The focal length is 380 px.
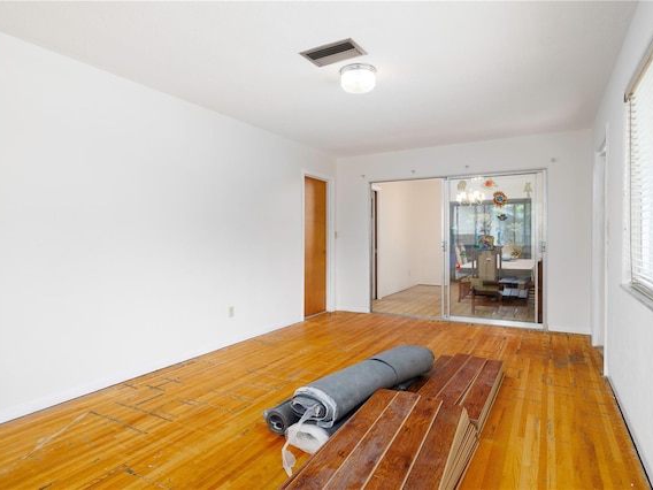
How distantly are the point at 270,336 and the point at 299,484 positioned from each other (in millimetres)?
3255

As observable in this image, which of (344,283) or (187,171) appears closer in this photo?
(187,171)

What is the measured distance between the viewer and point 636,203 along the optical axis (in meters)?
2.49

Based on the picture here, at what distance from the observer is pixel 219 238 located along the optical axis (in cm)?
428

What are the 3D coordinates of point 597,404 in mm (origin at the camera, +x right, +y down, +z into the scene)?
(1965, 1156, 2738)

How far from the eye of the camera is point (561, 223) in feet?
16.0

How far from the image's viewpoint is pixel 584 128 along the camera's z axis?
4.67m

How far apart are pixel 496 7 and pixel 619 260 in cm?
206

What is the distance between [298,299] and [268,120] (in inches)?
99.3

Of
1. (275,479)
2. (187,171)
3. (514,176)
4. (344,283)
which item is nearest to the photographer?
(275,479)

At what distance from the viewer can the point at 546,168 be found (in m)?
4.94

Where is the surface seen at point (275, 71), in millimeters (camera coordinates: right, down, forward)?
(-418, -1419, 3167)

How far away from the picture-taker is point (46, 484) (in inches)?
77.1

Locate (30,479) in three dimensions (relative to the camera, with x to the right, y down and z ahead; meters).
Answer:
(-1.51, 1.20, 2.01)

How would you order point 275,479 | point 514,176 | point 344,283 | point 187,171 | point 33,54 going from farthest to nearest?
point 344,283
point 514,176
point 187,171
point 33,54
point 275,479

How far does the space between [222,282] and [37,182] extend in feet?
6.48

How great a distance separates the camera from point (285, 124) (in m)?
4.65

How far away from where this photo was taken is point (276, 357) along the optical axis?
13.0ft

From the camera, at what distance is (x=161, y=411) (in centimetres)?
276

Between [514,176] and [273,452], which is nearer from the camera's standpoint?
[273,452]

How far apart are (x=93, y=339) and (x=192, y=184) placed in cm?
168

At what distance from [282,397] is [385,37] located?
2.70 meters
